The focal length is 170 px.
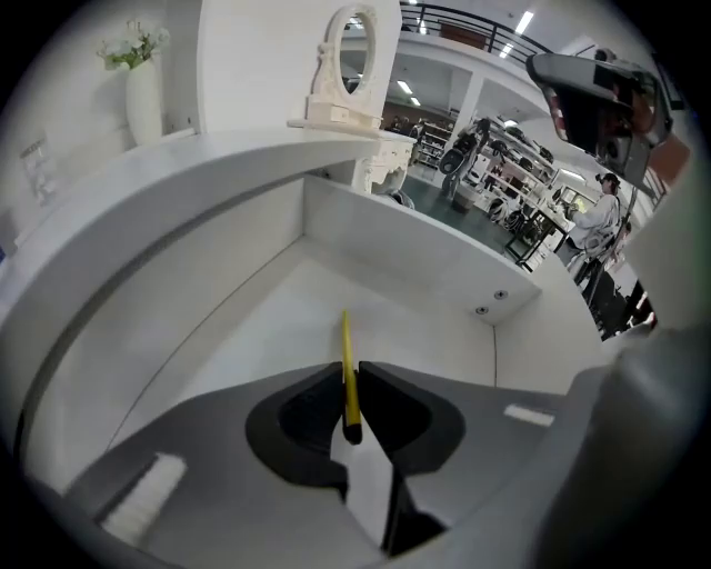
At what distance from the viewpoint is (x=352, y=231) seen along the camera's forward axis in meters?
0.185

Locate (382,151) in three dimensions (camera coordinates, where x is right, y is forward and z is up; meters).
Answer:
(0.147, 0.632, 0.577)

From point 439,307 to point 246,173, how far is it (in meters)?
0.205

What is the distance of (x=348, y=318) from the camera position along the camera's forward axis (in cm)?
15.3

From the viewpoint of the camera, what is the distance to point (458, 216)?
7.326ft

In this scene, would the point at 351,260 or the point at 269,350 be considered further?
the point at 351,260

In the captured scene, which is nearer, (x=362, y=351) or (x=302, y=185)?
(x=362, y=351)

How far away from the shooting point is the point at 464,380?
128 mm

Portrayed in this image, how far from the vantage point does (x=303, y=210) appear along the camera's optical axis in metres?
0.197

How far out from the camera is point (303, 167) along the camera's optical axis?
0.076m

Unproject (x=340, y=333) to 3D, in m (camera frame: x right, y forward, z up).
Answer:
(-0.008, 0.144, -0.047)

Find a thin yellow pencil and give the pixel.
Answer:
(347, 373)

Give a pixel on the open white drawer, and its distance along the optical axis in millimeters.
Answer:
(267, 332), 133 millimeters

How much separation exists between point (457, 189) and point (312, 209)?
3.119 meters

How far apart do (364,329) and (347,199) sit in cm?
13.3

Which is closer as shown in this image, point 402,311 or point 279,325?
point 279,325

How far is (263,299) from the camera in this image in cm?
15.2

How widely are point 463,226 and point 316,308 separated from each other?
264.1 cm

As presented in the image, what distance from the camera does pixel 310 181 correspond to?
170 millimetres
